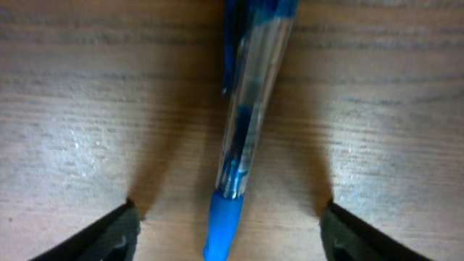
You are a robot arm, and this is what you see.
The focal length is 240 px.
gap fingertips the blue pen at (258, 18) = 0.073 m
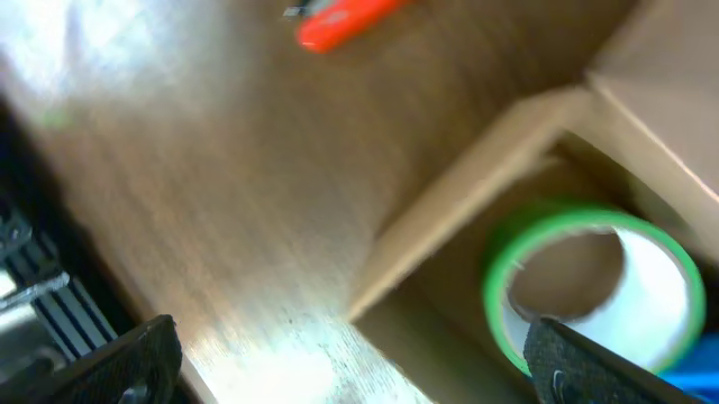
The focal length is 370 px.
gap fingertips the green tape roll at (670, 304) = 0.164 m
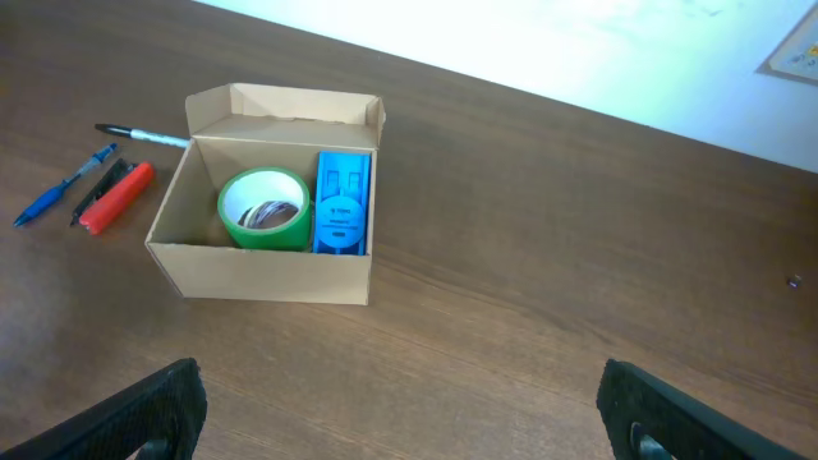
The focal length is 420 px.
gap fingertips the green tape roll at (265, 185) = 0.385 m
